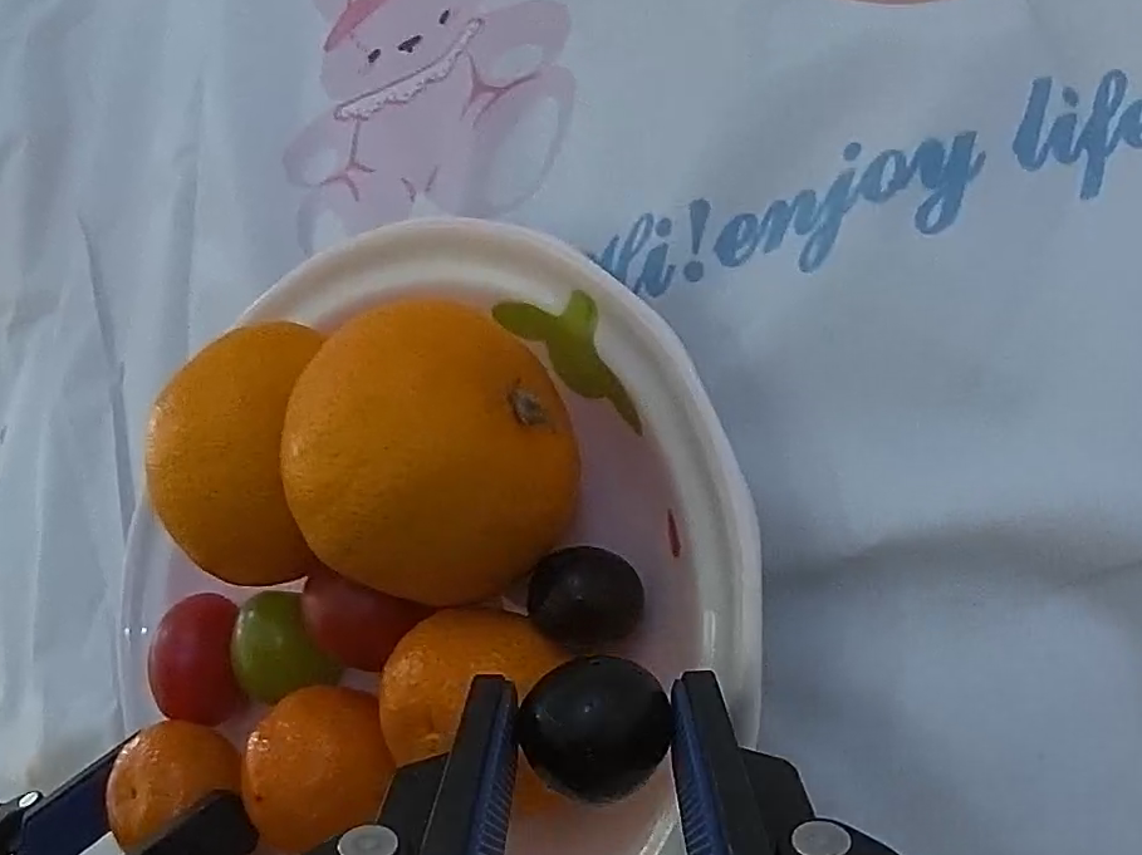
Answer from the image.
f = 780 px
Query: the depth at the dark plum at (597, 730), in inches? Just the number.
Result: 5
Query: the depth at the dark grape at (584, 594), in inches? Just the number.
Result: 6
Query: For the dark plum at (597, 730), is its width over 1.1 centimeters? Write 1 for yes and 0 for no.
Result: 1
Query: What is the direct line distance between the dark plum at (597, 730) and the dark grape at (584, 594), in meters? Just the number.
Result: 0.04
